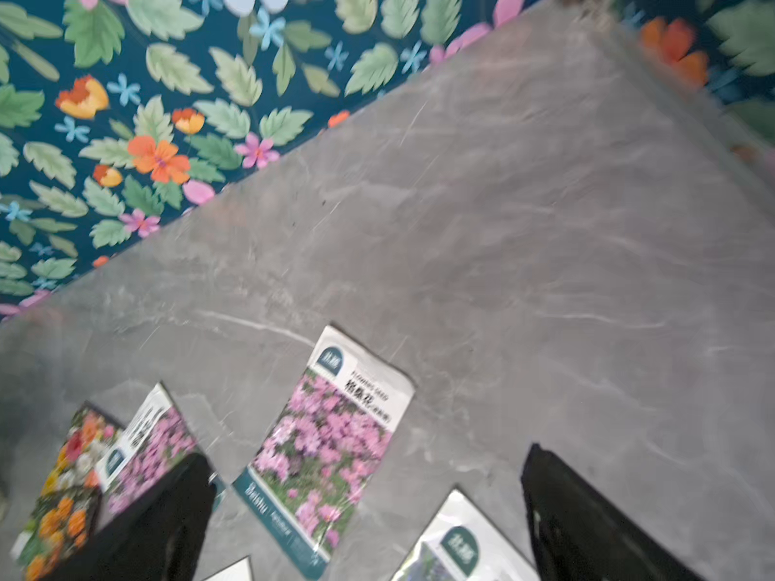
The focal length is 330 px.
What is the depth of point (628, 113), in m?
0.294
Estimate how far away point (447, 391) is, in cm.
27.5
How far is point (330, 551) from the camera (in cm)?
26.9
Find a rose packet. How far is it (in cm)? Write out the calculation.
Pixel: (305, 477)
Opposite edges: (273, 425), (368, 481)
Apparent size = √((368 - 273)² + (481 - 425)²) = 110 px
True size ≈ 10.8 cm
Distance from the camera = focal length × true size / apparent size = 330 × 10.8 / 110 = 32.4 cm
